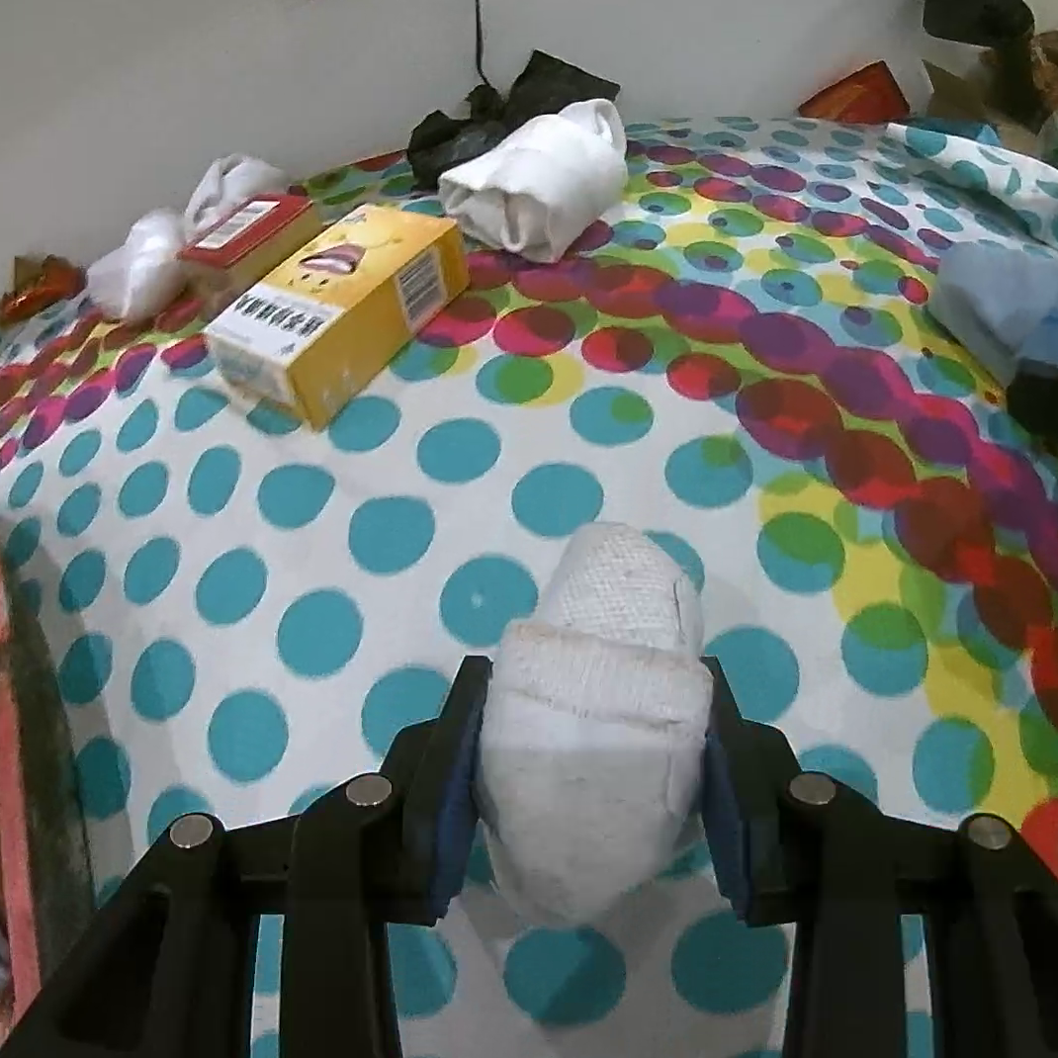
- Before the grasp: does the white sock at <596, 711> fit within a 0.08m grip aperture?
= yes
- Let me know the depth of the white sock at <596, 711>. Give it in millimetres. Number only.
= 93
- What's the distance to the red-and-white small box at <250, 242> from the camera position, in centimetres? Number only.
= 17.5
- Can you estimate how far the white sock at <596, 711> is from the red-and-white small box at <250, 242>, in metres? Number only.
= 0.194
